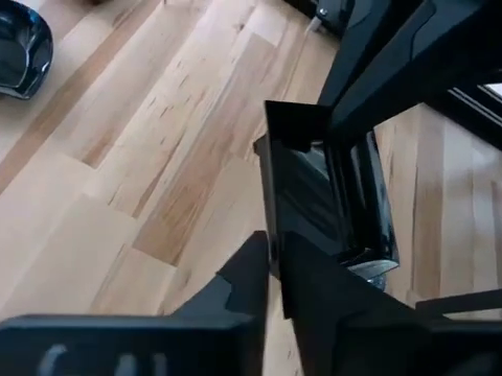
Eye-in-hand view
Operator: left or right of the gripper, the small plate @ (325, 198)? Reply in plain English.
Robot: To grasp the small plate @ (325, 198), the jaws have to slide right.
Operator: what depth is the small plate @ (325, 198) at
Reply in plain English.
Robot: The distance from the camera to the small plate @ (325, 198) is 0.126 metres.
